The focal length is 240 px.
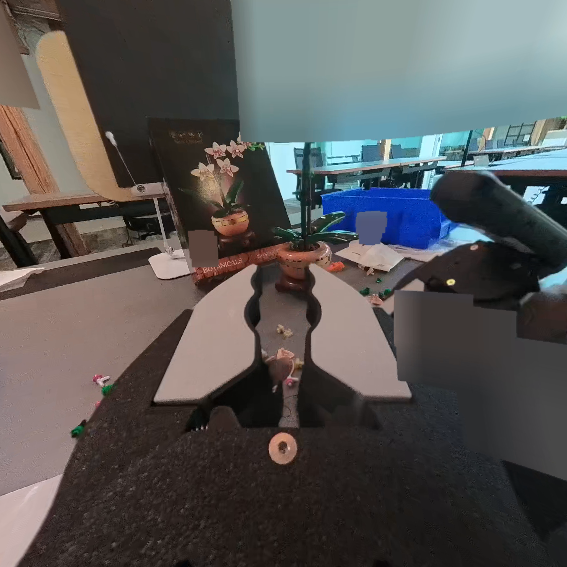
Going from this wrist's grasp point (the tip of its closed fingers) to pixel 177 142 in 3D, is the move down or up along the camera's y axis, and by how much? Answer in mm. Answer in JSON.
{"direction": "up", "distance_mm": 214}

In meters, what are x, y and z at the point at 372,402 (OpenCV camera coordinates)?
(0.023, 0.031, 0.062)

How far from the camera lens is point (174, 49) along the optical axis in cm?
41.8

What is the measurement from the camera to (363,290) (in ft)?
1.210

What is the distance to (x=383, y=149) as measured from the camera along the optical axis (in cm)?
418.2

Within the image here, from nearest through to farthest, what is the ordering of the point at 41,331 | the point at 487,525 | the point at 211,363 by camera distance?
1. the point at 487,525
2. the point at 211,363
3. the point at 41,331

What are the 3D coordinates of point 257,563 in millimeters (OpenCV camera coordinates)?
(-4, 43, 37)

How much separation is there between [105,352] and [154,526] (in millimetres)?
309

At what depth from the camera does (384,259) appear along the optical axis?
45.4 cm

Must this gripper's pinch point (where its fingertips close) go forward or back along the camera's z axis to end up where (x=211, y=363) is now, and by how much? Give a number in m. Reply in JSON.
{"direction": "back", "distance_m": 0.071}

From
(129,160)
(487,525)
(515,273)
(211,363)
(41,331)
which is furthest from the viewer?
(129,160)

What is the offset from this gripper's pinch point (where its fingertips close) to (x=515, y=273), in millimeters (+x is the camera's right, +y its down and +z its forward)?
(174, 1, 34)

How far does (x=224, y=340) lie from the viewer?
80 mm

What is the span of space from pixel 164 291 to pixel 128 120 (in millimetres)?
288

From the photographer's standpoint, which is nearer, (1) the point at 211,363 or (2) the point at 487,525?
(2) the point at 487,525

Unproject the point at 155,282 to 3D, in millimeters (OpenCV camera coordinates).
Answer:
(-241, -1, 446)

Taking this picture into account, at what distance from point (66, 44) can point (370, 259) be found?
0.582m

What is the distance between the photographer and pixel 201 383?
0.220ft

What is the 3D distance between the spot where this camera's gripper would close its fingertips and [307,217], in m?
0.218

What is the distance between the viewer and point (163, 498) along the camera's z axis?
43mm

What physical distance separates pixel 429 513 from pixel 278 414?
0.178 m

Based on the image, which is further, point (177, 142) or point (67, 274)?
point (67, 274)

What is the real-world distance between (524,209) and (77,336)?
0.472m

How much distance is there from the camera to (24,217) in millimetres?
1532

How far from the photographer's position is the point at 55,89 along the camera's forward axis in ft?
1.150

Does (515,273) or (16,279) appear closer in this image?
(515,273)

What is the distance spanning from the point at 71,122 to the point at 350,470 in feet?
1.781
